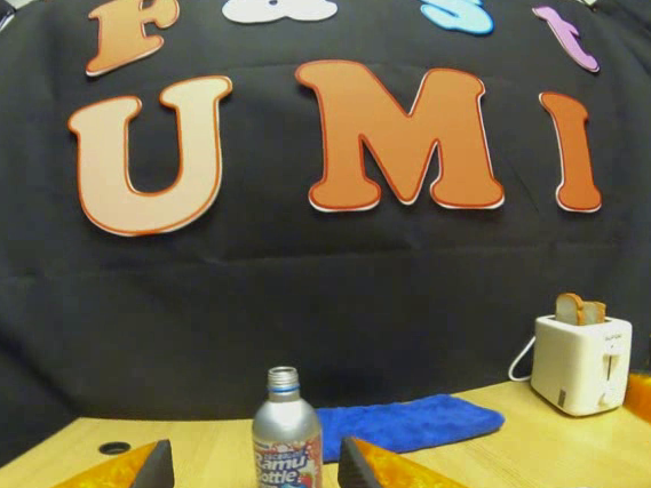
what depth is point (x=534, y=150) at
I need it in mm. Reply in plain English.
Point (x=534, y=150) sits about 661 millimeters away.
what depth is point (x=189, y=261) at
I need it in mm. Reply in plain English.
Point (x=189, y=261) sits about 572 millimeters away.
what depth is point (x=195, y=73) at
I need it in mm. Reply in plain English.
Point (x=195, y=73) sits about 605 millimeters away.
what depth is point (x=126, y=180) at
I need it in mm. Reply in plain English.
Point (x=126, y=180) sits about 566 millimeters away.
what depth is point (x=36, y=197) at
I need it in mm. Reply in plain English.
Point (x=36, y=197) sits about 531 millimeters away.
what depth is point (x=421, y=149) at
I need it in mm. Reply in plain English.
Point (x=421, y=149) sits about 629 millimeters away.
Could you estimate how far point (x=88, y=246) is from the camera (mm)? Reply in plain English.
Depth: 544 millimeters.
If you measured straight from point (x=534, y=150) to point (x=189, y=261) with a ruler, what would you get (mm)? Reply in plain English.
It's about 726 millimeters.
